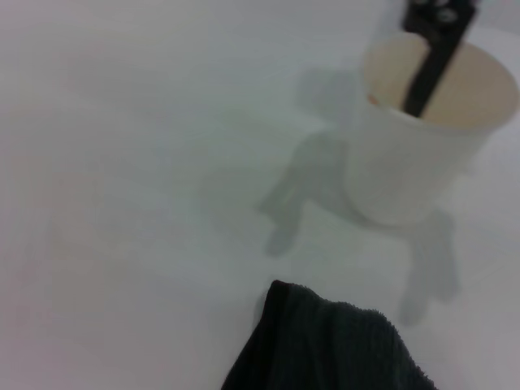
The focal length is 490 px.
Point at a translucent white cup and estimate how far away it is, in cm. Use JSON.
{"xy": [405, 158], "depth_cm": 22.7}
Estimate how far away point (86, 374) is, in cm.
21.2
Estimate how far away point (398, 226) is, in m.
0.274
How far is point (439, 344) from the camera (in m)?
0.233
